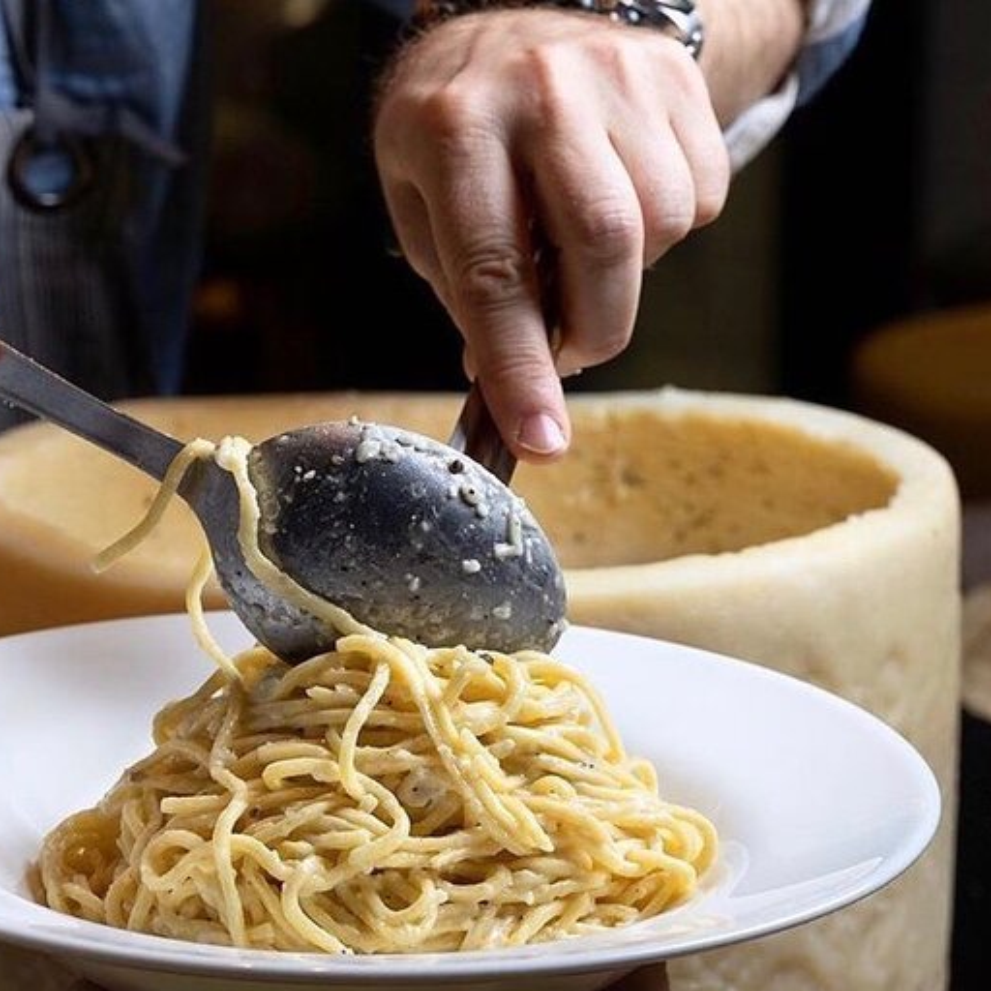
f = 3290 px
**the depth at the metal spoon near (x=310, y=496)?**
About 834 mm from the camera.

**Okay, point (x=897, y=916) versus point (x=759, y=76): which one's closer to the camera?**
point (x=897, y=916)

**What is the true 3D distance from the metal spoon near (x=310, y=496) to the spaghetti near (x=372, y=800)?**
Roughly 79 mm in a straight line.

